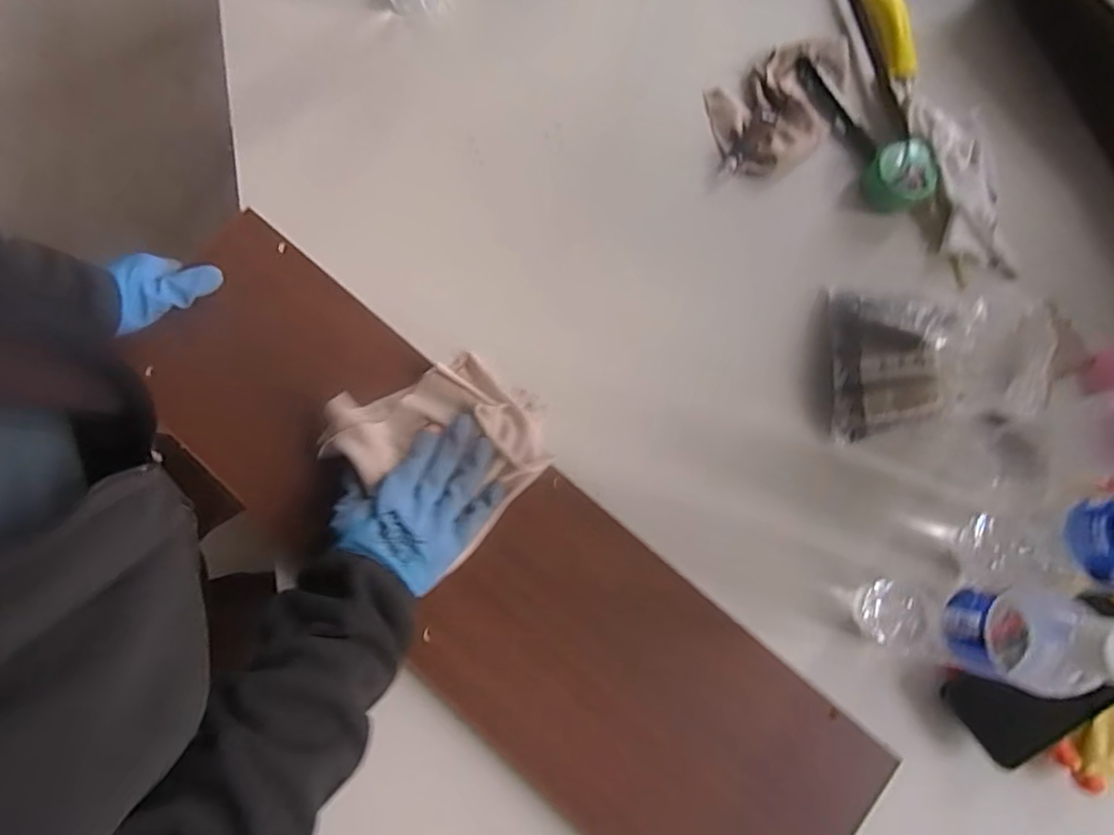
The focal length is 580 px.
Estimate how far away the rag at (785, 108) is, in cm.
64.6
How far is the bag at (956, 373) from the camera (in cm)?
54.0
